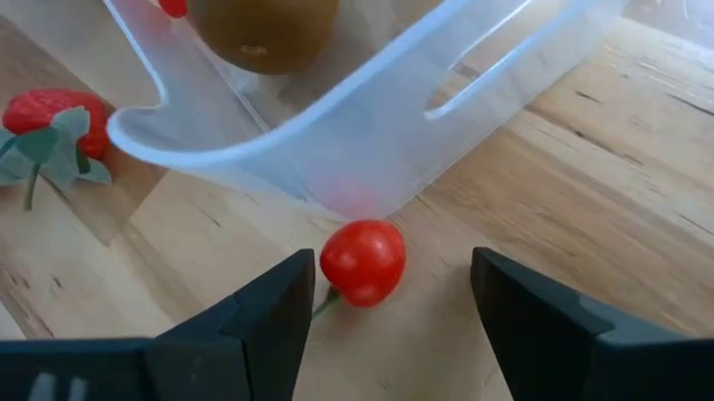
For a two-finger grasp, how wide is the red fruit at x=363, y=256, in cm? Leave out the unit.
2.3

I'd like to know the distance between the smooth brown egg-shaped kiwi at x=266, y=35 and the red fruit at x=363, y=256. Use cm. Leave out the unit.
6.9

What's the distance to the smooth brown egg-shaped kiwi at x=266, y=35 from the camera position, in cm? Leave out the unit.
10.4

